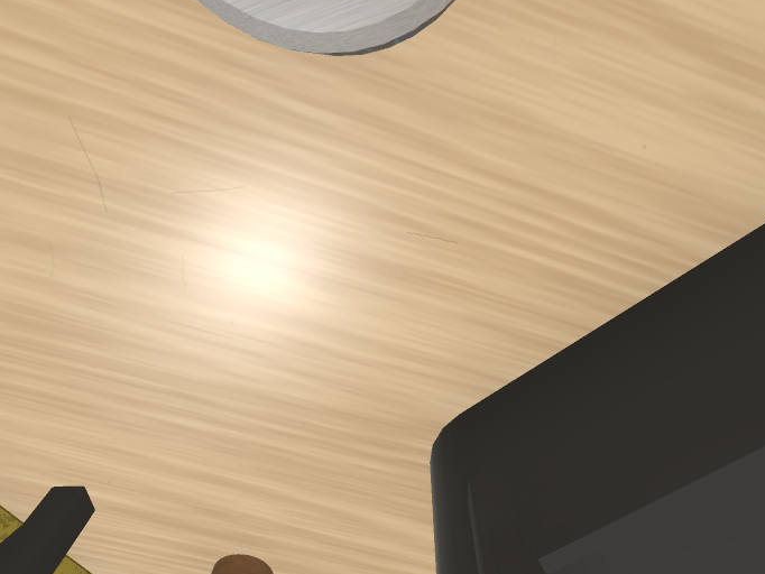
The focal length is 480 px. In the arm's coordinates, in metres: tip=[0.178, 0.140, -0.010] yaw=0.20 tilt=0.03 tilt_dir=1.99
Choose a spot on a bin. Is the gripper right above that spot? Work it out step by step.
Bin: pixel (656, 431)
Where the gripper would land: (328, 328)
Error right in the picture ≈ 0.096 m
Error up in the picture ≈ -0.005 m
Picture right, in the arm's axes = (cos(yaw), sin(yaw)) = (cos(0.20), sin(0.20)) = (0.980, 0.199)
Picture up, in the arm's axes = (-sin(yaw), cos(yaw)) = (-0.199, 0.980)
Move = error right × picture right + error up × picture up = 0.096 × (0.980, 0.199) + (-0.005) × (-0.199, 0.980) = (0.095, 0.014) m
Goal = tip + move = (0.178, 0.140) + (0.095, 0.014) = (0.273, 0.154) m
Distance to move = √(0.095² + 0.014²) = 0.096 m
Lined up (within 0.02 m)? 0.096 ≥ 0.02, so no
